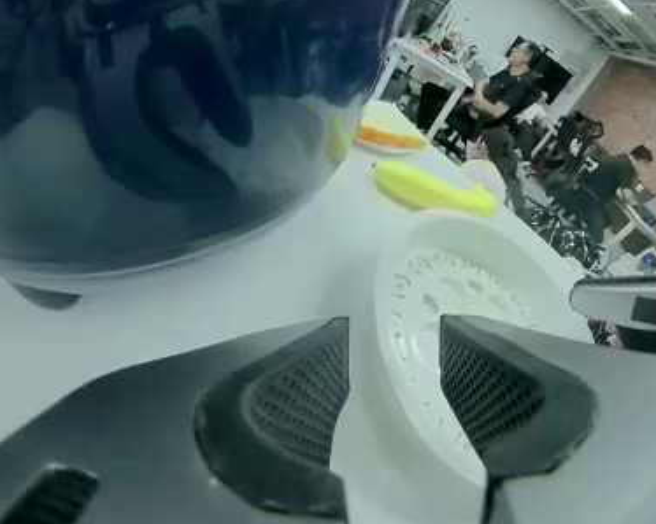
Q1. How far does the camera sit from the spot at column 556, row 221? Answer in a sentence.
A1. Measured from the camera, the spot at column 556, row 221 is 136.7 centimetres away.

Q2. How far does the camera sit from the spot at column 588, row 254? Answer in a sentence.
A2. Measured from the camera, the spot at column 588, row 254 is 133.6 centimetres away.

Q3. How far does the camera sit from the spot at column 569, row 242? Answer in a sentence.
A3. Measured from the camera, the spot at column 569, row 242 is 143.4 centimetres away.

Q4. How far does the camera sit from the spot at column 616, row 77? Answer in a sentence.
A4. Measured from the camera, the spot at column 616, row 77 is 184.2 centimetres away.

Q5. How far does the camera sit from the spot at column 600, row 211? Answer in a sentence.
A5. Measured from the camera, the spot at column 600, row 211 is 154.2 centimetres away.

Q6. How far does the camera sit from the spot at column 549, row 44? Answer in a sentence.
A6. Measured from the camera, the spot at column 549, row 44 is 228.2 centimetres away.

